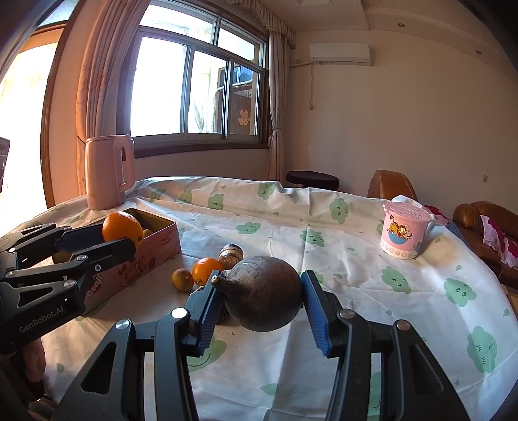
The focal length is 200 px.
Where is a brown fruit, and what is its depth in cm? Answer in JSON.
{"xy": [264, 291], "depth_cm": 9.4}
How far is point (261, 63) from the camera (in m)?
1.91
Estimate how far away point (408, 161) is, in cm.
174.9
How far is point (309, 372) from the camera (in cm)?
12.6
